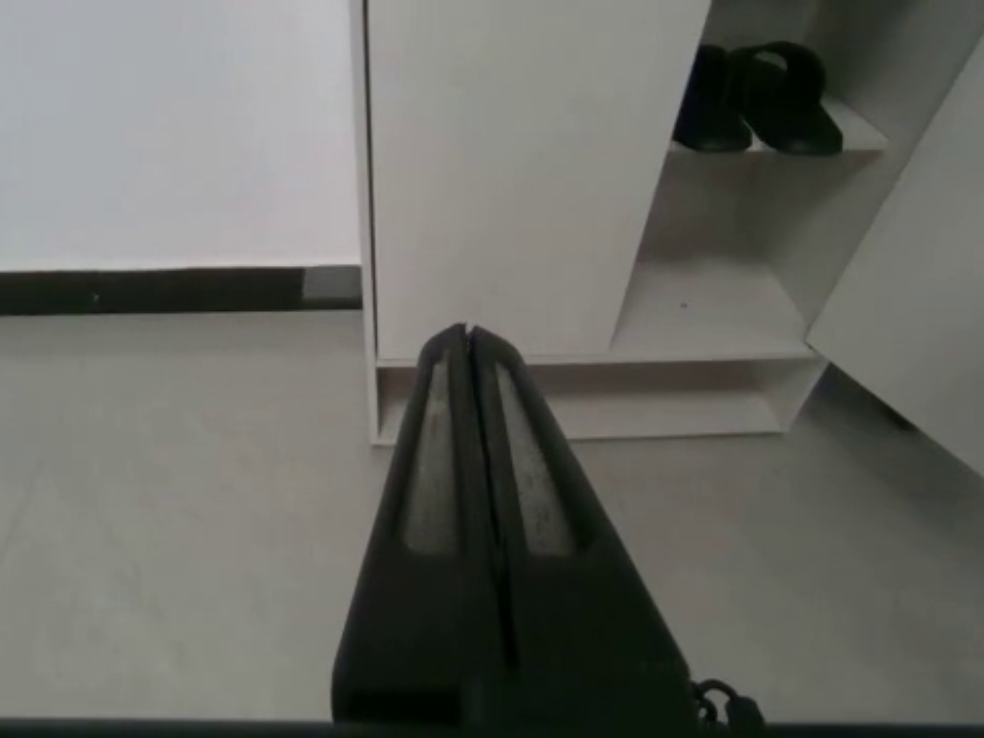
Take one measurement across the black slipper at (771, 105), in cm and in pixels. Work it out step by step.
True span ≈ 9.6 cm
Edges: (741, 114), (822, 91)
Span in the image = √((822 − 741)² + (114 − 91)²) = 84 px
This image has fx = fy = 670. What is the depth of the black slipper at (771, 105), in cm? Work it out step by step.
Depth = focal length × true span ÷ span in the image = 670 × 9.6 ÷ 84 = 76.6 cm
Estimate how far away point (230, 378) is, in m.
0.98
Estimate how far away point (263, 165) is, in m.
0.92
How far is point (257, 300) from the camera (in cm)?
106.1
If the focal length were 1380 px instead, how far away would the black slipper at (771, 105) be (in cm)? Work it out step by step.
Depth = focal length × true span ÷ span in the image = 1380 × 9.6 ÷ 84 = 157.7 cm
